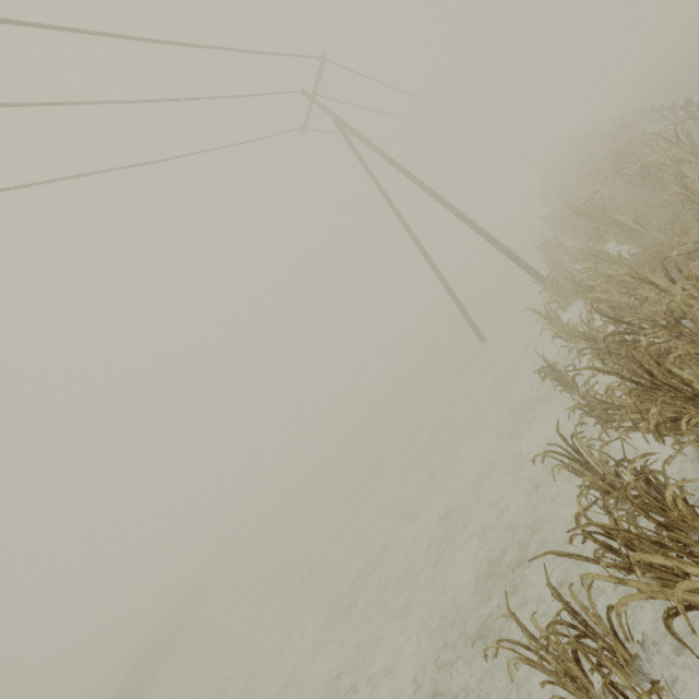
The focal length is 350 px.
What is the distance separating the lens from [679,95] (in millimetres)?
16594

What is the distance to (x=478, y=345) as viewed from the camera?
59.7 feet

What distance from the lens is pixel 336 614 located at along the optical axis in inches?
405

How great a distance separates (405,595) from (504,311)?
49.0 feet

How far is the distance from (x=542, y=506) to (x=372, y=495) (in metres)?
9.64

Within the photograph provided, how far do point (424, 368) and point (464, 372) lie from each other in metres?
10.3

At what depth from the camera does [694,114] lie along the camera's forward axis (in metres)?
11.7

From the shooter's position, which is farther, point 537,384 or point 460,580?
point 537,384

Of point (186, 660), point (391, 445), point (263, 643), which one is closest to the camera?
point (263, 643)

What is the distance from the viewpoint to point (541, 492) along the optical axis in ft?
22.5

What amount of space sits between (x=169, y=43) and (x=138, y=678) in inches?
1362

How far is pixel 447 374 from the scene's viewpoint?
19547 millimetres

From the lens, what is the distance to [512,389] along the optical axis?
11266mm

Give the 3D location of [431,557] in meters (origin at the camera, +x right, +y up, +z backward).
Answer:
(1.97, -4.96, -8.34)

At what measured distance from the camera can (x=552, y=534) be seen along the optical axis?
5.89 metres

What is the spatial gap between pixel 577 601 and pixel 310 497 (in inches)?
1015

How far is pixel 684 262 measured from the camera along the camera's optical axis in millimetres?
6668

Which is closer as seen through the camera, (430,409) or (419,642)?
(419,642)

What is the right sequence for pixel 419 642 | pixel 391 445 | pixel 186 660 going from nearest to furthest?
pixel 419 642 → pixel 391 445 → pixel 186 660

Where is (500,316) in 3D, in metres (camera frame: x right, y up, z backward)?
(8.10, 1.78, -18.72)

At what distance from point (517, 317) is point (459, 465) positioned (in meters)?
8.65
